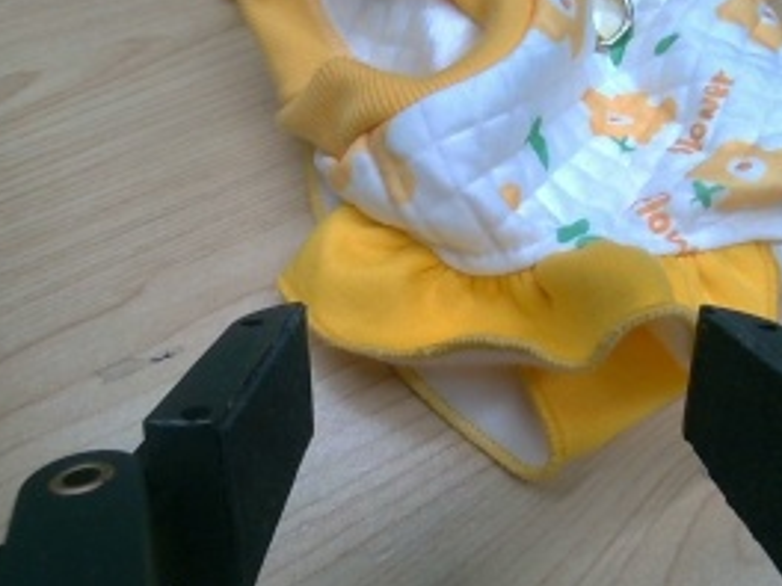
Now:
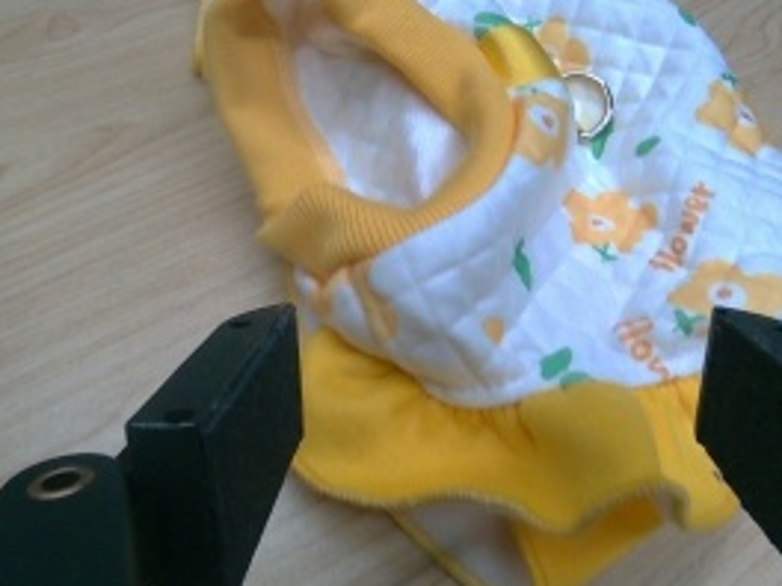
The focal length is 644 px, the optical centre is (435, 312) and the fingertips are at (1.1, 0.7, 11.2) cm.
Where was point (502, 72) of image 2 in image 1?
out of view
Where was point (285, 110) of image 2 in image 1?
[307, 12]
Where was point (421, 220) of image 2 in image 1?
[437, 83]
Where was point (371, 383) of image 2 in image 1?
[389, 253]
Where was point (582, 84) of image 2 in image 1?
out of view
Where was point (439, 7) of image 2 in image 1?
out of view
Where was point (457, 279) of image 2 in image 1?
[473, 139]
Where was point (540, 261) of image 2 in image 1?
[557, 147]
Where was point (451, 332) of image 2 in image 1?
[467, 191]
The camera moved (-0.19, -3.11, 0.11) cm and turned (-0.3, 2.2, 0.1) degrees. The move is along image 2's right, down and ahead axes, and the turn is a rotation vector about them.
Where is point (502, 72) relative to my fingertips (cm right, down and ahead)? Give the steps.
Same point in image 1: out of view, so can't triangulate
Depth ~ 17.1 cm
Right of the camera = (x - centre x) * depth / focal length = (502 - 435) * 17.1 / 644 = 1.8 cm
Down from the camera = (y - centre y) * depth / focal length = (72 - 312) * 17.1 / 644 = -6.4 cm
Offset = (right, down, depth) - fingertips = (1.8, -6.4, 17.1) - (1.1, 0.7, 11.2) = (0.7, -7.1, 5.9) cm
If I closed now, would that point be between the fingertips? no
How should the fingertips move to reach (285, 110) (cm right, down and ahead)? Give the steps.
Same point in image 1: (307, 12)
Lens distortion: small
Corrected for the turn = (307, 12) rotated by (0.3, -2.2, -0.1) degrees = (280, 6)
Disparity in y = 6 - 110 = -104 px
Pixels from centre = 6 - 312 = -306 px
Depth = (focal length * move down - pixels from centre * move ahead) / disparity = (644 * (-3.11) - (-306) * 0.11) / (-104) = (-2002.84 - (-33.66)) / (-104) = -1969.18 / (-104) = 18.9 cm
Right of the camera = (x - centre x) * depth / focal length = (285 - 435) * 18.9 / 644 = -4.4 cm
Down from the camera = (y - centre y) * depth / focal length = (110 - 312) * 18.9 / 644 = -5.9 cm
Offset = (right, down, depth) - fingertips = (-4.4, -5.9, 18.9) - (1.1, 0.7, 11.2) = (-5.5, -6.6, 7.7) cm
If I closed now, would that point be between the fingertips? no
